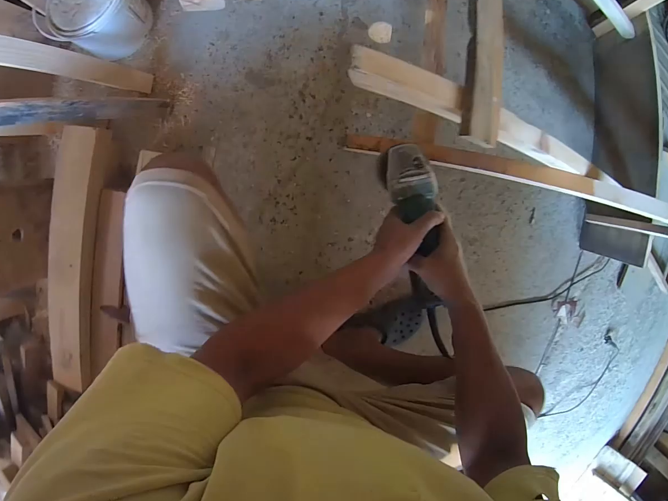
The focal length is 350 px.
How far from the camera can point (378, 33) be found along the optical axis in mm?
665

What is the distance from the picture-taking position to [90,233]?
1.817ft

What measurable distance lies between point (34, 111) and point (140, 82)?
0.254 meters

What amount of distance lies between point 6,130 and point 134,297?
329mm

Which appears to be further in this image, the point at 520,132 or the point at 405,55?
the point at 405,55

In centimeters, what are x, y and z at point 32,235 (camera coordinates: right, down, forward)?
(-63.5, -1.8, 53.2)

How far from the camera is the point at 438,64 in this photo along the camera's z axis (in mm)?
605

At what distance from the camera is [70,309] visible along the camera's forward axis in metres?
0.548

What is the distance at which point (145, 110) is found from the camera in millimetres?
590

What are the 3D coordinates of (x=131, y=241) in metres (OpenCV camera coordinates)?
(-0.226, -0.007, 0.343)

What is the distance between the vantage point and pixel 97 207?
0.559 m

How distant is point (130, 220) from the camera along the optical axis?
13.40 inches

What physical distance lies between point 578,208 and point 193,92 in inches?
42.22

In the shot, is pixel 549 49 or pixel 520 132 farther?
pixel 549 49

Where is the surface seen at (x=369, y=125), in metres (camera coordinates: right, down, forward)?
(0.080, -0.264, 0.707)

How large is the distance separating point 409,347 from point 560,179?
50.1cm

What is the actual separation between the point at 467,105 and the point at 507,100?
1.735 ft

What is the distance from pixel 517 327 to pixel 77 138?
1.164 meters

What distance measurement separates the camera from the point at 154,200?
32.7 centimetres

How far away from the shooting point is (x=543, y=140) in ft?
1.372
